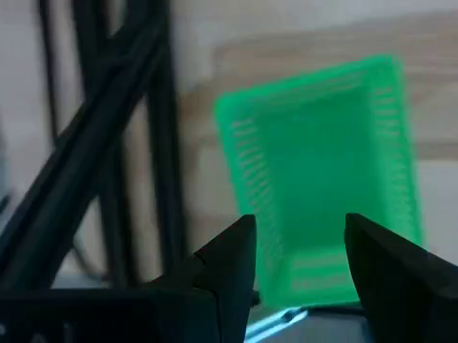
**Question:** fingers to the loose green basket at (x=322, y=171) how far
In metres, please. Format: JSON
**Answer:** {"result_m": 0.15}

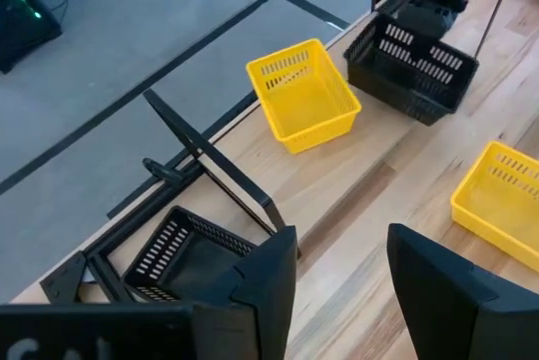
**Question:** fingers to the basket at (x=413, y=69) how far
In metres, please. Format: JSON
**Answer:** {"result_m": 0.44}

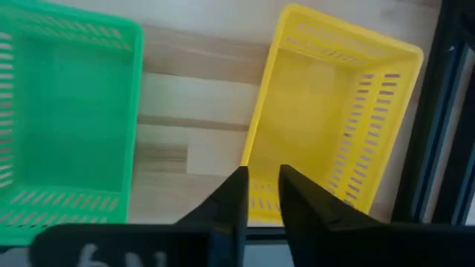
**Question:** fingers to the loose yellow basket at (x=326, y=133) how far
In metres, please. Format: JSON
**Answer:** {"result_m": 0.16}

